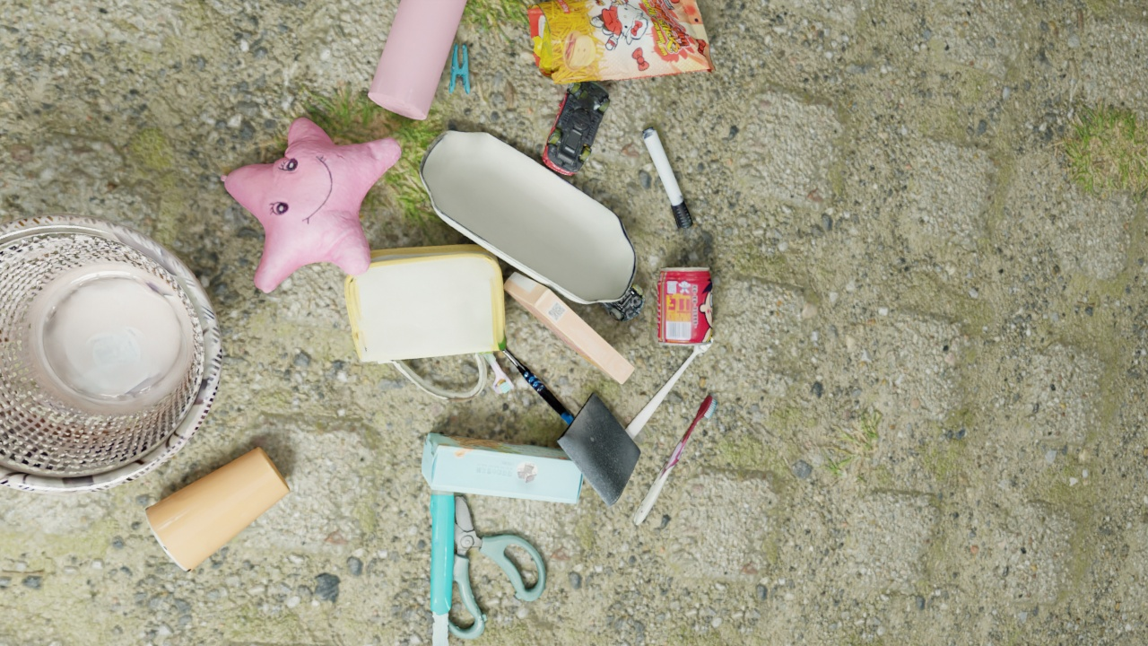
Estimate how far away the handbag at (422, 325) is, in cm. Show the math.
Opposite edges: (349, 322), (505, 322)
True span ≈ 17.2 cm
Apparent span = 505 - 349 = 156 px
Focal length ≈ 820 px
Distance from the camera = focal length * true span / apparent span = 820 * 17.2 / 156 = 90.4 cm
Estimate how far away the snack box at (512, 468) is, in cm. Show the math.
Opposite edges: (421, 462), (582, 482)
True span ≈ 18.5 cm
Apparent span = sqrt((582 - 421)^2 + (482 - 462)^2) = 162 px
Distance from the camera = focal length * true span / apparent span = 820 * 18.5 / 162 = 93.6 cm
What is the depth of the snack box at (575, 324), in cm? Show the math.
Opposite edges: (510, 275), (628, 378)
True span ≈ 17.6 cm
Apparent span = sqrt((628 - 510)^2 + (378 - 275)^2) = 157 px
Distance from the camera = focal length * true span / apparent span = 820 * 17.6 / 157 = 91.9 cm
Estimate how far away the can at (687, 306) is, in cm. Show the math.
Opposite edges: (684, 267), (684, 344)
True span ≈ 9.3 cm
Apparent span = 344 - 267 = 77 px
Distance from the camera = focal length * true span / apparent span = 820 * 9.3 / 77 = 99.0 cm
